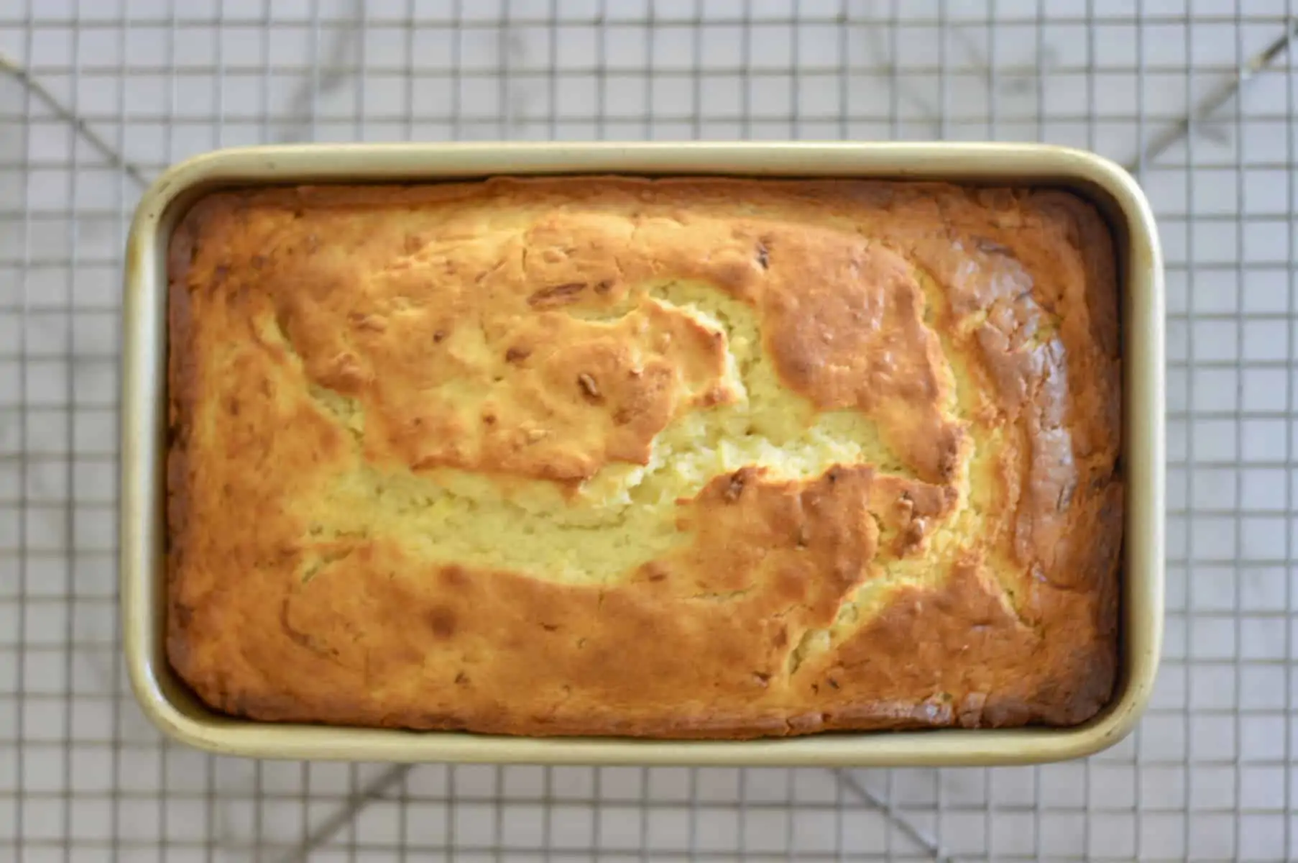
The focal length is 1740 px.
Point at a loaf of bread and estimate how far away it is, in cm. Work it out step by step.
Position in the image: (648, 457)
Endpoints: (174, 450), (1115, 463)
Size in the image = sqrt((1115 - 174)^2 + (463 - 450)^2) = 941 px
Real size ≈ 22.0 cm
Distance from the camera = focal length * real size / size in the image = 1740 * 22.0 / 941 = 40.7 cm
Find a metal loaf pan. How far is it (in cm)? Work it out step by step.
Position in the image: (635, 159)
Endpoints: (129, 455), (1157, 424)
Size in the image = sqrt((1157 - 129)^2 + (455 - 424)^2) = 1028 px
Real size ≈ 24.0 cm
Distance from the camera = focal length * real size / size in the image = 1740 * 24.0 / 1028 = 40.6 cm
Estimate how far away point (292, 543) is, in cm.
41.0
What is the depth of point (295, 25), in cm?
46.8
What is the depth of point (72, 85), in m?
0.471
